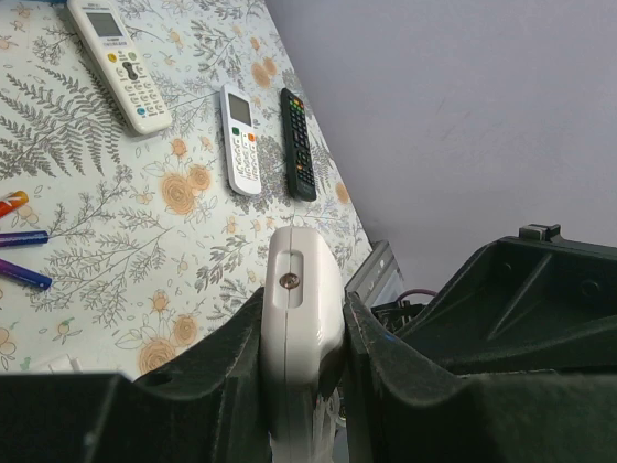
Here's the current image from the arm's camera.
**Question:** Which one is closer to the lens, pixel (9, 428) or pixel (267, 62), in this image?
**Answer:** Pixel (9, 428).

**Question:** please estimate depth for pixel (363, 226)
In millimeters, please.
**Answer:** 858 millimeters.

**Question:** Camera-to-pixel (447, 247) range? In millimeters, please.
**Answer:** 804 millimeters.

